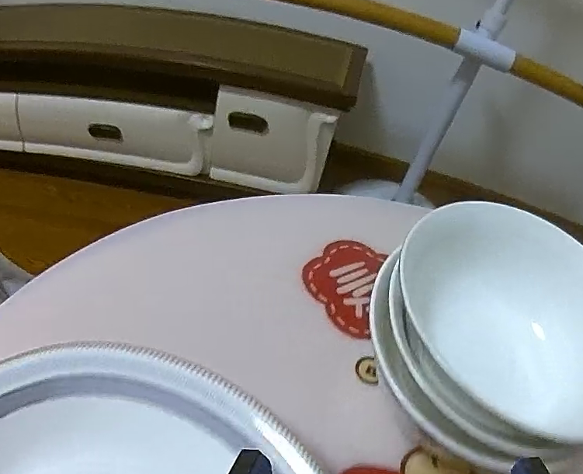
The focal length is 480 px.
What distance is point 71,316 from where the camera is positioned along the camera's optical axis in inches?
9.14

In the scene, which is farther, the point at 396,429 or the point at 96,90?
the point at 96,90

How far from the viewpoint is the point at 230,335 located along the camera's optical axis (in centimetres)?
24.0

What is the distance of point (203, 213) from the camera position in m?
0.296

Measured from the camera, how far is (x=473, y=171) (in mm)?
1350

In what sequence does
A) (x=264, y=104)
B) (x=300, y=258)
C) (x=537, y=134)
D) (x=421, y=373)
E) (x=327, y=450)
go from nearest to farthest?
(x=421, y=373) < (x=327, y=450) < (x=300, y=258) < (x=264, y=104) < (x=537, y=134)

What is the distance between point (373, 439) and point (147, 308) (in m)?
0.132

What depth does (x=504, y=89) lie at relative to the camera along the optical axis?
3.755 feet

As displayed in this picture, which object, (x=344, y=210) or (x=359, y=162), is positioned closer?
(x=344, y=210)

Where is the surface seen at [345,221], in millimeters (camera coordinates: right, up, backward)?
(35, 10, -312)

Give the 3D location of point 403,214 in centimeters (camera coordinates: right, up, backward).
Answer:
(7.6, 1.7, -32.5)

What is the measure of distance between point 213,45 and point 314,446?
1.012 m

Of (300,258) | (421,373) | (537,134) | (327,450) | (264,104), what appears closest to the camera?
(421,373)

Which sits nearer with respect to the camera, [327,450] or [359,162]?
[327,450]

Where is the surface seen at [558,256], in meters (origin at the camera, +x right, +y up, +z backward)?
(0.129, -0.006, -0.210)

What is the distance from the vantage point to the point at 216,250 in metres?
0.277

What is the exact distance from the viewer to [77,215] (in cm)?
113.5

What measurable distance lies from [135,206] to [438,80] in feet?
2.713

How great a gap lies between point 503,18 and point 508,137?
525 mm

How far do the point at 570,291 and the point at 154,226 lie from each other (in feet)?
0.765

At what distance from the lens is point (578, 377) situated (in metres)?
0.186

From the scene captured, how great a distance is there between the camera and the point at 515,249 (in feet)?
0.713

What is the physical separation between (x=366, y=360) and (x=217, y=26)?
1089mm
